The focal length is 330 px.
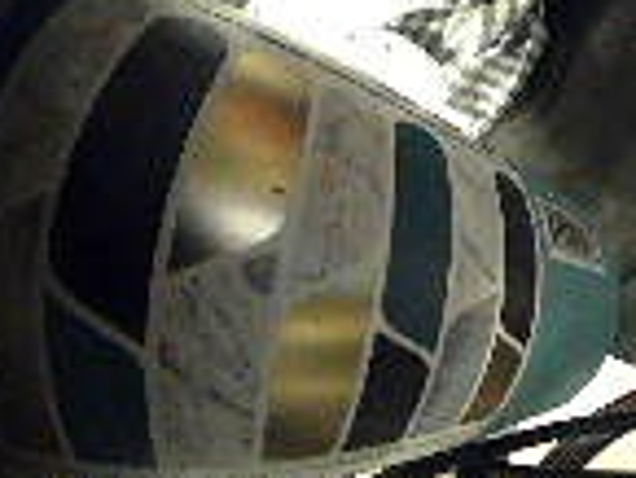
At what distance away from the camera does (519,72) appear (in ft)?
0.48

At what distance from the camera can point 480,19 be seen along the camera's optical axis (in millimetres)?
131

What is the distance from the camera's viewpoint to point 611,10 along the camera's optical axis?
0.12 meters

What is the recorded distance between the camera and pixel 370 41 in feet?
0.71

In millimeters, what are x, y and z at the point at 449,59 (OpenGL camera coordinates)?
(61, 99, -158)

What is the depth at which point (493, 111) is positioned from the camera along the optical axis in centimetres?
16.4

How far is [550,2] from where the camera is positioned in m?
0.14

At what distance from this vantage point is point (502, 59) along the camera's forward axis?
149mm

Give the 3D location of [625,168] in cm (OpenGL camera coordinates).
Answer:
(18.4, 5.0, -14.1)

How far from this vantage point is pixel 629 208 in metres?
0.15

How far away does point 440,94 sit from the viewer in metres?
0.17
